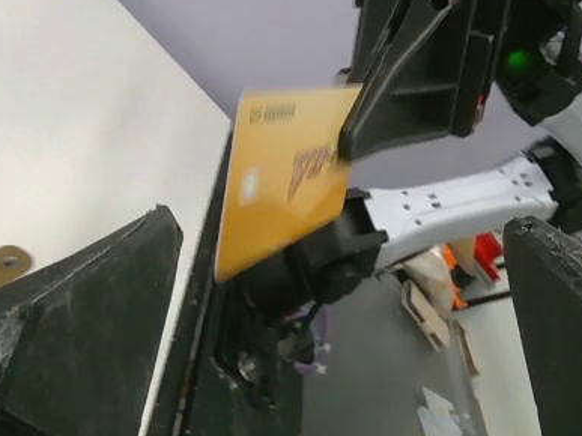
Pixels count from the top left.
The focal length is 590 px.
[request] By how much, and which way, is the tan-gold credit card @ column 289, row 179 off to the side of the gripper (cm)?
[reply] left: 2.2
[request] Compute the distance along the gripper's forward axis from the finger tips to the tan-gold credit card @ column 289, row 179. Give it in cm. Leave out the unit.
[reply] 5.1
